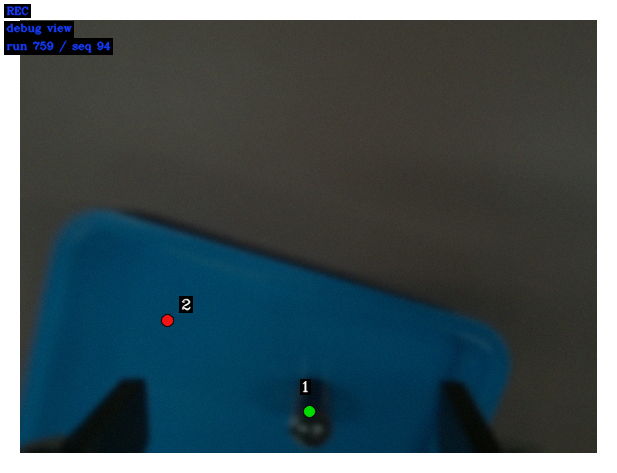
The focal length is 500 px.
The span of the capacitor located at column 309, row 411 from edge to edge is 2.7 centimetres.
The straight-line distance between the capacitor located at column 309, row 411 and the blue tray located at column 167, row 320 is 12.8 centimetres.
